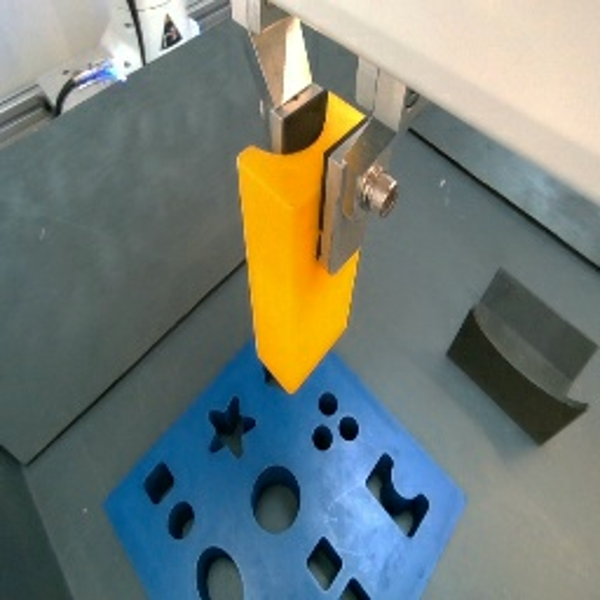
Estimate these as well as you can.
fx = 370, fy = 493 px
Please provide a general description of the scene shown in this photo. A gripper with metal jaws holds an elongated yellow-orange piece above a blue board with cutouts of various shapes. A dark block with a curved recess rests on the grey surface to the right. Part of a white robotic device is visible in the upper left background.
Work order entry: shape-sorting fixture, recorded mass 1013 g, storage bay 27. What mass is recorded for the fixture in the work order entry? 1013 g
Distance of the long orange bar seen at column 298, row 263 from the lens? Close to 137 mm.
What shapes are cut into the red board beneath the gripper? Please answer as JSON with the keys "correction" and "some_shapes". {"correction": "The board is blue, not red.", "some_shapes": ["star", "circle", "rectangle"]}
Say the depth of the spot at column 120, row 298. Maybe 397 mm.
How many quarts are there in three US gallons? There are 12 US quarts in three US gallons.
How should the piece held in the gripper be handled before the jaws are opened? It should be lowered until it is properly supported, so that it does not fall when released.
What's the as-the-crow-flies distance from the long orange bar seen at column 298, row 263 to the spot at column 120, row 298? Somewhere around 322 mm.
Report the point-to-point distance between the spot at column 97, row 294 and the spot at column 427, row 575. ~372 mm
